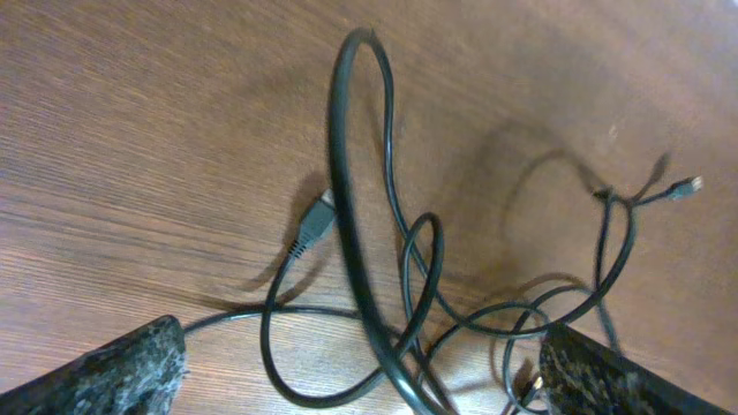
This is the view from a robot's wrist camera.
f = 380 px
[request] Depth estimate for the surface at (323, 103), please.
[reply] roughly 253 millimeters
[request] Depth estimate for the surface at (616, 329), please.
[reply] roughly 400 millimeters
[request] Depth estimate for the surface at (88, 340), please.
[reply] roughly 219 millimeters
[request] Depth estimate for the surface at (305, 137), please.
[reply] roughly 251 millimeters
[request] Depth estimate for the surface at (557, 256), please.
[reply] roughly 353 millimeters
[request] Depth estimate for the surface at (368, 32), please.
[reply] roughly 258 millimeters
